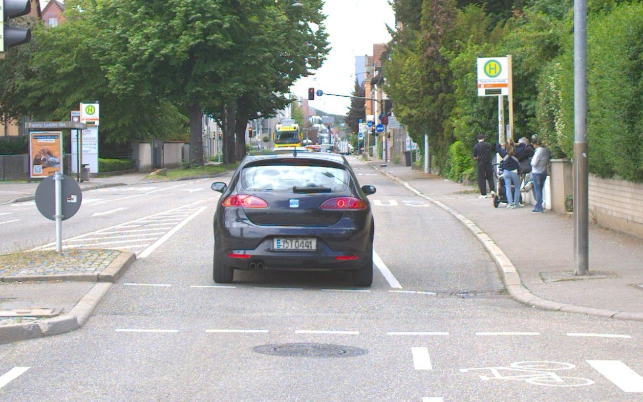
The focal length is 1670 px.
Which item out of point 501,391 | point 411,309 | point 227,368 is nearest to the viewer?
point 501,391

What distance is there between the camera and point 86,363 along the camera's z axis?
37.8ft

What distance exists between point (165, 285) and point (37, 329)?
5379mm

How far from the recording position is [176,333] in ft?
44.7

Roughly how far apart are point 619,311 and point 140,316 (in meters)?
4.30

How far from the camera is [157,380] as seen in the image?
35.8 ft

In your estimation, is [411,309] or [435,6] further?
[435,6]

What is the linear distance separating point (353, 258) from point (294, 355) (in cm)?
490

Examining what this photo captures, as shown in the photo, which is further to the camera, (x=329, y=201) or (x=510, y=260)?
(x=510, y=260)

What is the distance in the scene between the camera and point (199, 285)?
18.2 metres

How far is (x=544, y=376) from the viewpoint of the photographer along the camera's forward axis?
37.1ft

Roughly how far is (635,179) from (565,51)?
9009mm

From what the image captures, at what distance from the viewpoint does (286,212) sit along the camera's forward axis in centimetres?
1710

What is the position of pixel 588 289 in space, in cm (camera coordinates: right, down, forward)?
(276, 91, 1743)

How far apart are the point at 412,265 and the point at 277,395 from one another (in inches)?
442

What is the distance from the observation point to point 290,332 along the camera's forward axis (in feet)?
44.9

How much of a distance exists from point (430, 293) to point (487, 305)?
4.03 ft

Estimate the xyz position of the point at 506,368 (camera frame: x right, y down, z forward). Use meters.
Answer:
(1.28, 1.15, 11.69)

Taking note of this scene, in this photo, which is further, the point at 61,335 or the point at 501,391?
the point at 61,335

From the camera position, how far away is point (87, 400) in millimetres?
10154

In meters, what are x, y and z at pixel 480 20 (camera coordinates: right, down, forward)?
(6.49, -7.34, 68.48)

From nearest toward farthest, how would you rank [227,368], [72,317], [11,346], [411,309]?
[227,368] < [11,346] < [72,317] < [411,309]

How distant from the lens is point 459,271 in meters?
20.9
